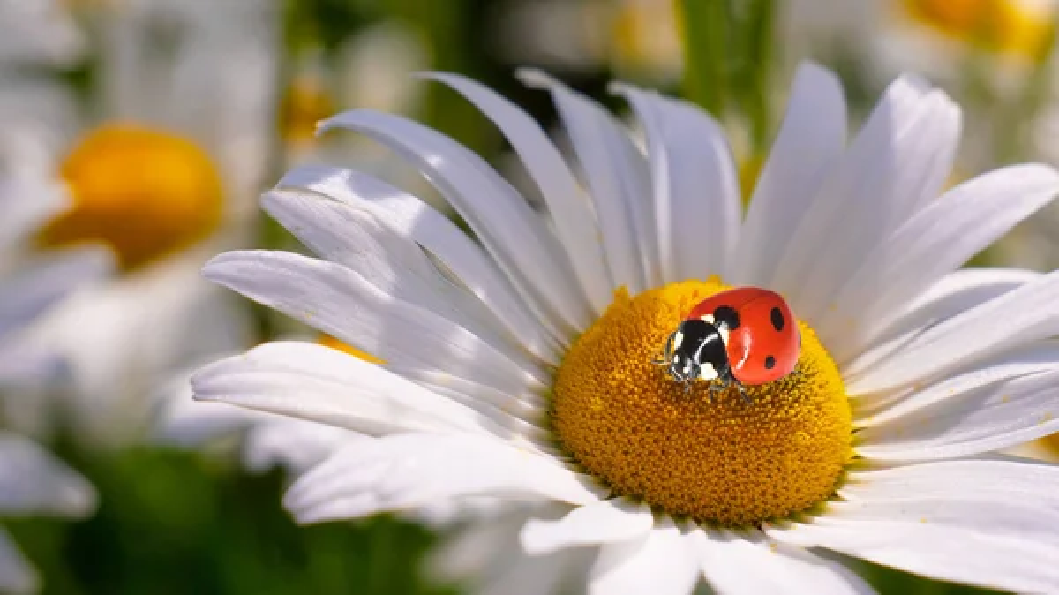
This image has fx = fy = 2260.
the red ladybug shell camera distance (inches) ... 4.5
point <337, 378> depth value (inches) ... 4.2
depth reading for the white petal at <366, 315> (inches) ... 4.5
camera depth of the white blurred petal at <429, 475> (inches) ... 4.0
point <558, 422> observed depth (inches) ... 4.7
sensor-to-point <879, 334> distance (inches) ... 5.1
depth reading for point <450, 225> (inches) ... 4.7
